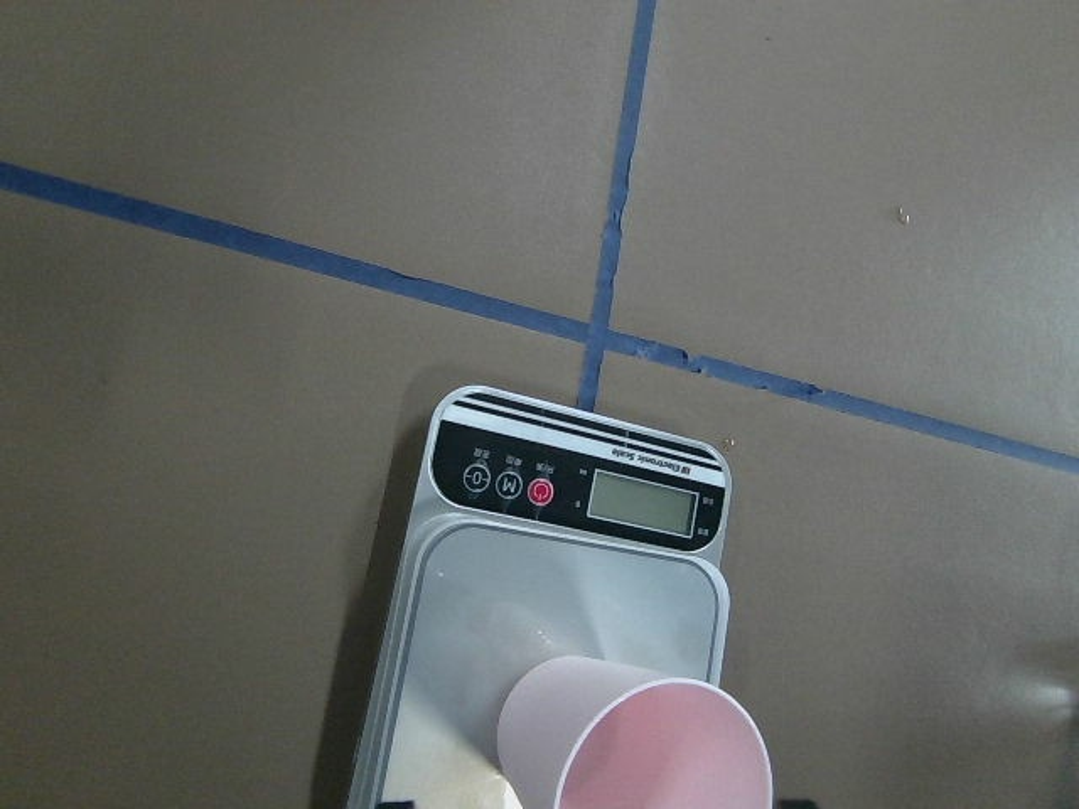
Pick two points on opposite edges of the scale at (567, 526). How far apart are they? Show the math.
Real size ≈ 14.6 cm
Edges: (394, 592), (720, 664)
Size in pixels = √((720 − 394)² + (664 − 592)²) = 334 px
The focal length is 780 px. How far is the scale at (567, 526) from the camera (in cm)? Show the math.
Depth = focal length × real size / size in pixels = 780 × 14.6 / 334 = 34.1 cm
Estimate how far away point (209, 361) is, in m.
0.307
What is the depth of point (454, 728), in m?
0.302
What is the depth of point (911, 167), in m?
0.456
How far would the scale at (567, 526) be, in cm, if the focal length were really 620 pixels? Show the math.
Depth = focal length × real size / size in pixels = 620 × 14.6 / 334 = 27.1 cm
